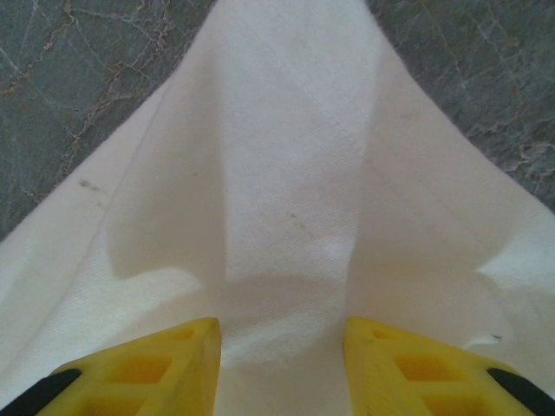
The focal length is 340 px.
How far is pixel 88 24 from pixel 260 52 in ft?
0.175

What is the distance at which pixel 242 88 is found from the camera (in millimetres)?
95

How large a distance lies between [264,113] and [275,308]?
5.7 centimetres

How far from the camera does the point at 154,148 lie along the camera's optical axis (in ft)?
0.332

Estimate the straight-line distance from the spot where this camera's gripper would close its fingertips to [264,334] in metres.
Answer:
0.012

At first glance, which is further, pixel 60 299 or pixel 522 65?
pixel 60 299

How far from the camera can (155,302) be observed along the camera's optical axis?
0.108 metres

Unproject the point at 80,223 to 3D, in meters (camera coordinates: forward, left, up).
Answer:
(0.109, 0.065, -0.006)

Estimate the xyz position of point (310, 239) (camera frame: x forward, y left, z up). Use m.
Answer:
(0.097, -0.009, -0.010)

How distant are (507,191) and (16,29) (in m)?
0.150

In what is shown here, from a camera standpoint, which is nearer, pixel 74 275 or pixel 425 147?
pixel 425 147

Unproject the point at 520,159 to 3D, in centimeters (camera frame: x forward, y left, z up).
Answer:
(8.5, -6.1, 1.2)

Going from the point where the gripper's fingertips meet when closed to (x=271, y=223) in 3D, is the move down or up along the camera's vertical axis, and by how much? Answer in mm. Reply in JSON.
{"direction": "up", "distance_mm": 30}

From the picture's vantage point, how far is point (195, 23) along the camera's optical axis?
0.310 ft

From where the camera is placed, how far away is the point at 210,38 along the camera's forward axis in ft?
0.309

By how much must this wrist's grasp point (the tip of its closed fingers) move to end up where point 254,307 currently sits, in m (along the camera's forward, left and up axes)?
(0.009, 0.008, 0.004)

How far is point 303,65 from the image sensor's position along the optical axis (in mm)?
91

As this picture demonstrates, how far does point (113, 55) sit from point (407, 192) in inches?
3.69

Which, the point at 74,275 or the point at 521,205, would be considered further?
the point at 74,275

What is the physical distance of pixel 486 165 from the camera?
0.087 metres

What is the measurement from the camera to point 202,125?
9.8 cm

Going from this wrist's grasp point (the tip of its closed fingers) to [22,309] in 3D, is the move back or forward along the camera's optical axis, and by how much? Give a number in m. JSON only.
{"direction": "forward", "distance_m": 0.024}

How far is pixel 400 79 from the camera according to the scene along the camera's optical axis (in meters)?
0.088

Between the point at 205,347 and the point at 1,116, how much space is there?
3.95 inches
